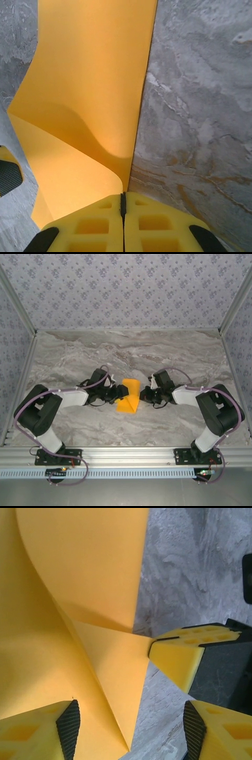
Input: How far is the sheet located at (88, 79) from the end of the gripper fingers? [inches] Tell me briefly.
Output: The distance from the fingertips to the sheet located at (88, 79) is 2.6 in.
